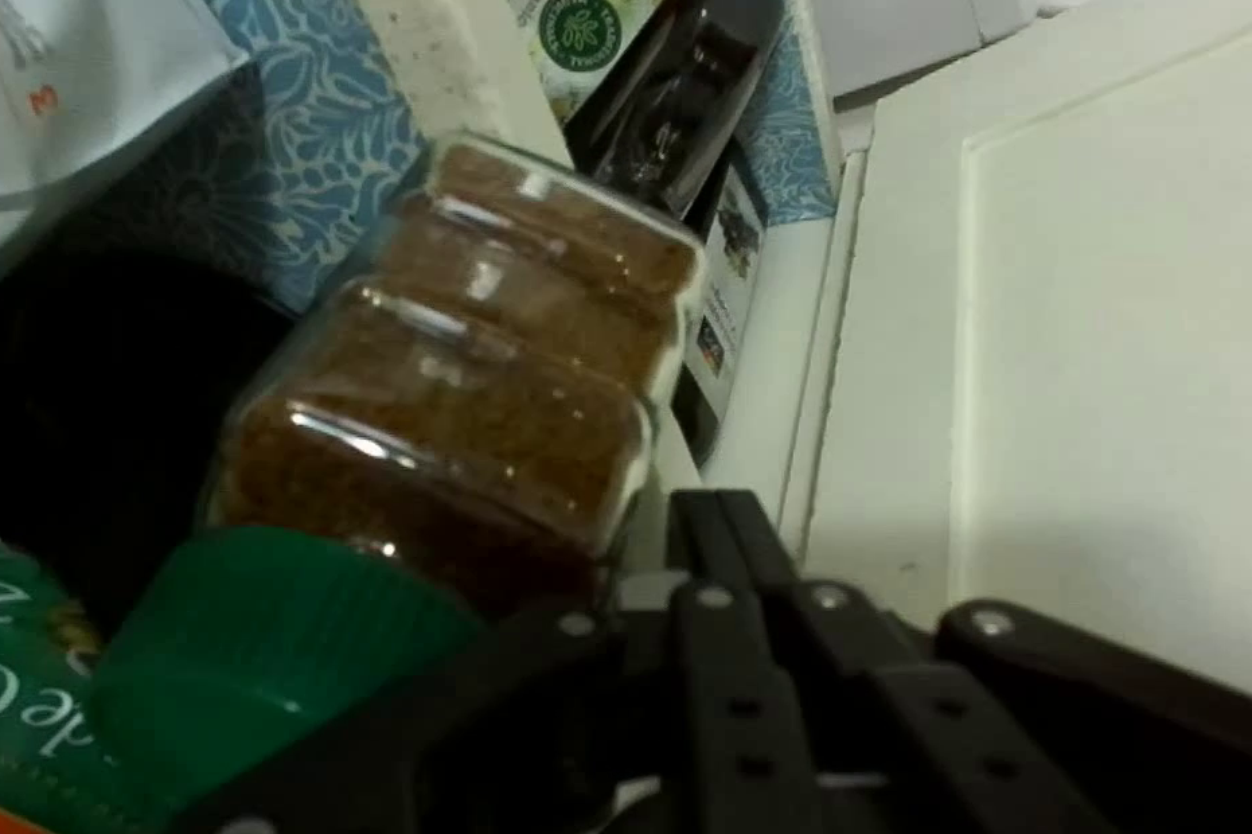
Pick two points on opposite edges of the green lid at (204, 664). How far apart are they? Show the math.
Physical size ≈ 4.8 cm
Edges: (94, 729), (382, 561)
Apparent size = √((382 − 94)² + (729 − 561)²) = 333 px
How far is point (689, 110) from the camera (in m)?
0.373
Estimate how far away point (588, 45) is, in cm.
36.7
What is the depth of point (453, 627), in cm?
13.1
